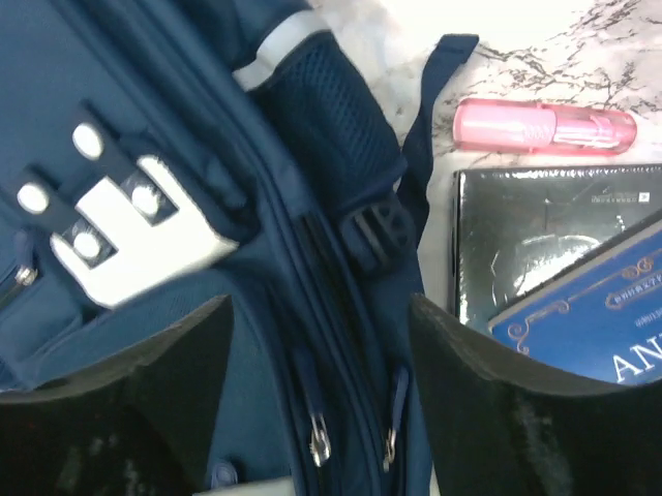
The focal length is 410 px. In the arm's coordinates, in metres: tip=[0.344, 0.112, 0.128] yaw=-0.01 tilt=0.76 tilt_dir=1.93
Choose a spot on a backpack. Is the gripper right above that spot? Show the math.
Backpack: at (272, 379)
Going straight down, the gripper lands at: (342, 285)
Error right in the picture ≈ -0.022 m
Error up in the picture ≈ -0.034 m
Picture right, in the arm's axes = (cos(yaw), sin(yaw)) = (cos(-0.01), sin(-0.01)) = (1.000, -0.010)
Picture up, in the arm's axes = (-sin(yaw), cos(yaw)) = (0.010, 1.000)
Move = error right × picture right + error up × picture up = -0.022 × (1.000, -0.010) + (-0.034) × (0.010, 1.000) = (-0.022, -0.034) m
Target = tip + move = (0.344, 0.112) + (-0.022, -0.034) = (0.322, 0.078) m
Distance to move = √((-0.022)² + (-0.034)²) = 0.040 m
Lined up (within 0.02 m)? 0.040 ≥ 0.02, so no
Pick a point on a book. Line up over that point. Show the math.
Book: at (524, 222)
Going straight down, the gripper lands at: (342, 285)
Error right in the picture ≈ 0.077 m
Error up in the picture ≈ 0.023 m
Picture right, in the arm's axes = (cos(yaw), sin(yaw)) = (cos(-0.01), sin(-0.01)) = (1.000, -0.010)
Picture up, in the arm's axes = (-sin(yaw), cos(yaw)) = (0.010, 1.000)
Move = error right × picture right + error up × picture up = 0.077 × (1.000, -0.010) + 0.023 × (0.010, 1.000) = (0.077, 0.022) m
Target = tip + move = (0.344, 0.112) + (0.077, 0.022) = (0.421, 0.134) m
Distance to move = √(0.077² + 0.022²) = 0.080 m
Lined up before the move (within 0.02 m)? 0.080 ≥ 0.02, so no
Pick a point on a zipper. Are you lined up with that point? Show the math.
Zipper: at (400, 377)
Going straight down, the gripper lands at: (342, 285)
Error right in the picture ≈ 0.023 m
Error up in the picture ≈ -0.046 m
Picture right, in the arm's axes = (cos(yaw), sin(yaw)) = (cos(-0.01), sin(-0.01)) = (1.000, -0.010)
Picture up, in the arm's axes = (-sin(yaw), cos(yaw)) = (0.010, 1.000)
Move = error right × picture right + error up × picture up = 0.023 × (1.000, -0.010) + (-0.046) × (0.010, 1.000) = (0.023, -0.046) m
Target = tip + move = (0.344, 0.112) + (0.023, -0.046) = (0.367, 0.066) m
Distance to move = √(0.023² + (-0.046)²) = 0.051 m
Lined up (within 0.02 m)? 0.051 ≥ 0.02, so no
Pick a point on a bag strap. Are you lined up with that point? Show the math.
Bag strap: at (453, 49)
Going straight down, the gripper lands at: (342, 285)
Error right in the picture ≈ 0.038 m
Error up in the picture ≈ 0.112 m
Picture right, in the arm's axes = (cos(yaw), sin(yaw)) = (cos(-0.01), sin(-0.01)) = (1.000, -0.010)
Picture up, in the arm's axes = (-sin(yaw), cos(yaw)) = (0.010, 1.000)
Move = error right × picture right + error up × picture up = 0.038 × (1.000, -0.010) + 0.112 × (0.010, 1.000) = (0.039, 0.112) m
Target = tip + move = (0.344, 0.112) + (0.039, 0.112) = (0.383, 0.224) m
Distance to move = √(0.039² + 0.112²) = 0.119 m
Lined up (within 0.02 m)? 0.119 ≥ 0.02, so no
